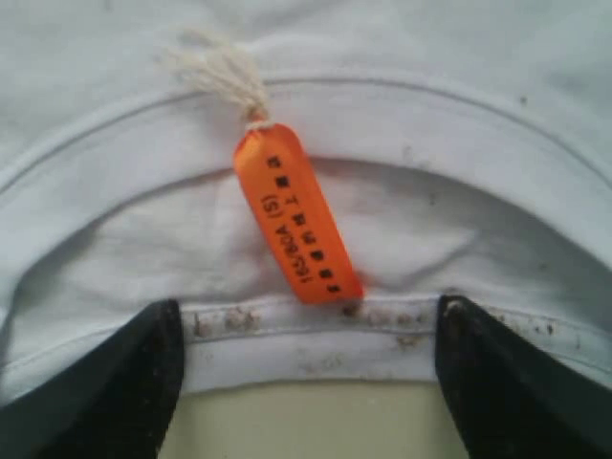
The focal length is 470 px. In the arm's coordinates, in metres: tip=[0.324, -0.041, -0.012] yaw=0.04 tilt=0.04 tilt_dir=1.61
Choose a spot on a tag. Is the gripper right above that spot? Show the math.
Tag: at (281, 188)
Where the gripper would land: (310, 323)
Gap right in the image ≈ -0.007 m
Gap up in the image ≈ 0.039 m
Image right, in the arm's axes = (cos(yaw), sin(yaw)) = (cos(0.04), sin(0.04)) = (0.999, 0.040)
Image up, in the arm's axes = (-sin(yaw), cos(yaw)) = (-0.040, 0.999)
Move = gap right · image right + gap up · image up = -0.007 · (0.999, 0.040) + 0.039 · (-0.040, 0.999) = (-0.009, 0.039) m
Target = tip + move = (0.324, -0.041) + (-0.009, 0.039) = (0.315, -0.002) m
Distance to move = √((-0.009)² + 0.039²) = 0.040 m
Lined up (within 0.02 m)? 0.040 ≥ 0.02, so no
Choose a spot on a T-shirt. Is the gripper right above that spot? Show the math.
T-shirt: at (449, 120)
Where the gripper would land: (310, 323)
Gap right in the image ≈ 0.031 m
Gap up in the image ≈ 0.053 m
Image right, in the arm's axes = (cos(yaw), sin(yaw)) = (cos(0.04), sin(0.04)) = (0.999, 0.040)
Image up, in the arm's axes = (-sin(yaw), cos(yaw)) = (-0.040, 0.999)
Move = gap right · image right + gap up · image up = 0.031 · (0.999, 0.040) + 0.053 · (-0.040, 0.999) = (0.029, 0.054) m
Target = tip + move = (0.324, -0.041) + (0.029, 0.054) = (0.353, 0.013) m
Distance to move = √(0.029² + 0.054²) = 0.061 m
Lined up (within 0.02 m)? 0.061 ≥ 0.02, so no
